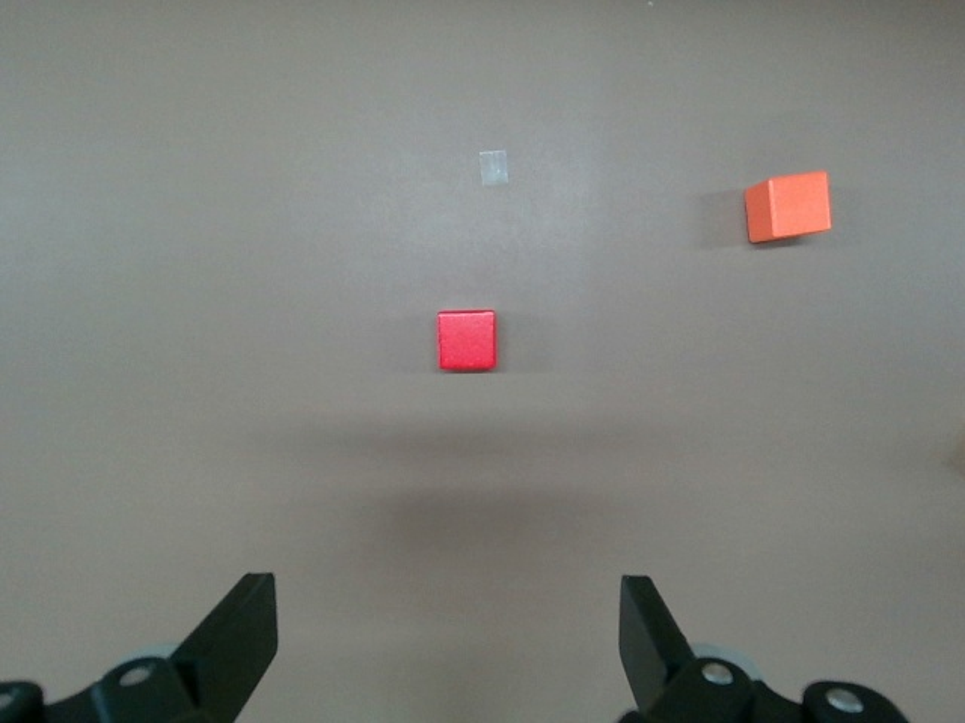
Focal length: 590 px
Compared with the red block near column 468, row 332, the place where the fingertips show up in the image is lower.
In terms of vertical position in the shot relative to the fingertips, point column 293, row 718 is further down.
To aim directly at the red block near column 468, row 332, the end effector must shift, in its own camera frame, up.
